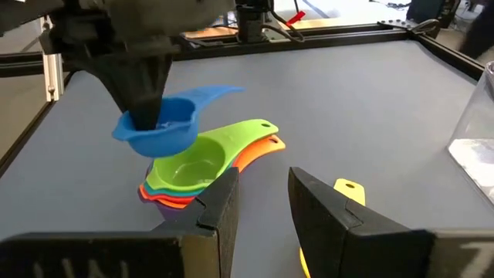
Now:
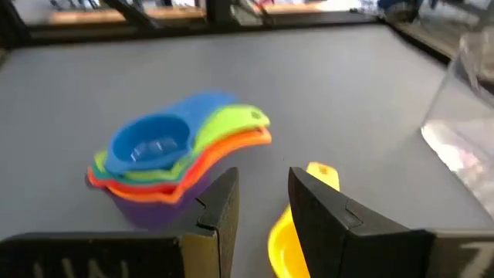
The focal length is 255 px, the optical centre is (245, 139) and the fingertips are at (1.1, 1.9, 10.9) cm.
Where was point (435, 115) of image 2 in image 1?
[463, 132]
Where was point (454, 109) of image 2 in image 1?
[482, 127]
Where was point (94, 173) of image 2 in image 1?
[147, 190]
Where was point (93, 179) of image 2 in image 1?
[146, 195]
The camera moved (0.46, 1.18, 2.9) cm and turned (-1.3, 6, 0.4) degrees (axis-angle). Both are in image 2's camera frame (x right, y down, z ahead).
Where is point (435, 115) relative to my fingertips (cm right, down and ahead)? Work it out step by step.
Same point in image 1: (463, 132)
Lens distortion: small
With the camera's turn undone = (463, 132) rotated by (1.3, -6, -0.4) degrees = (421, 126)
Disparity in x = 421 - 435 = -14 px
Pixels from centre = 421 - 245 = 176 px
Depth = (focal length × move right - pixels from centre × move ahead) / disparity = (255 × 0.46 - 176 × 2.9) / (-14) = (117.3 - 510.4) / (-14) = -393.1 / (-14) = 28.1 cm
Right of the camera ≈ 21.2 cm
Down from the camera ≈ -2.7 cm
From the fingertips = (right, down, depth) - fingertips = (21.2, -2.7, 28.1) - (1.1, 1.9, 10.9) = (20.1, -4.6, 17.2) cm
Between the fingers? no
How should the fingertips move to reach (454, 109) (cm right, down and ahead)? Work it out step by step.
Same point in image 1: (482, 127)
Lens distortion: small
With the camera's turn undone = (482, 127) rotated by (1.3, -6, -0.4) degrees = (437, 121)
Disparity in x = 437 - 454 = -17 px
Pixels from centre = 437 - 245 = 192 px
Depth = (focal length × move right - pixels from centre × move ahead) / disparity = (255 × 0.46 - 192 × 2.9) / (-17) = (117.3 - 556.8) / (-17) = -439.5 / (-17) = 25.9 cm
Right of the camera ≈ 21.5 cm
Down from the camera ≈ -3.1 cm
From the fingertips = (right, down, depth) - fingertips = (21.5, -3.1, 25.9) - (1.1, 1.9, 10.9) = (20.4, -5.0, 15.0) cm
Between the fingers? no
